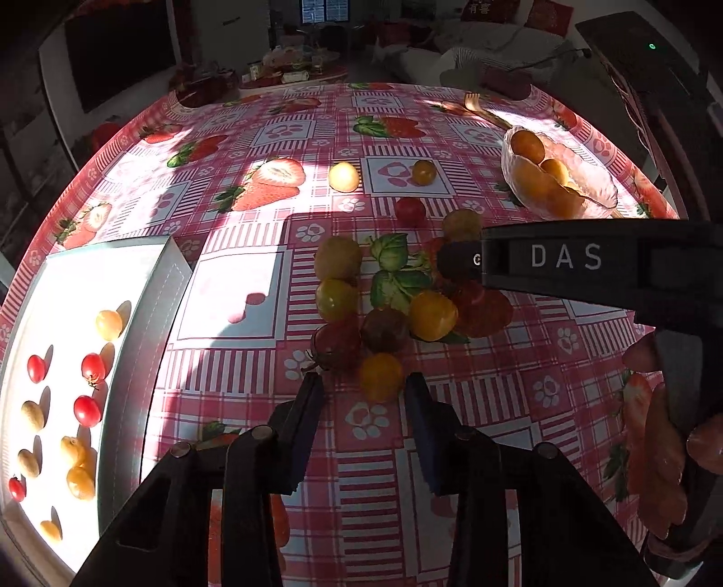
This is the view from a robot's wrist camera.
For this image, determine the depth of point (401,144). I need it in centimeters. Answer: 25.6 centimeters.
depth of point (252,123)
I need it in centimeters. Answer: 30.8 centimeters.
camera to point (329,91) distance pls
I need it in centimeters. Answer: 38.0 centimeters.
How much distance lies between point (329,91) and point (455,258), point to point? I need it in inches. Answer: 17.9 inches.
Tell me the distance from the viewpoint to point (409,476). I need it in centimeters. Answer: 10.4 centimeters.
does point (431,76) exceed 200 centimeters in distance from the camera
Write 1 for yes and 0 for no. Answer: 0
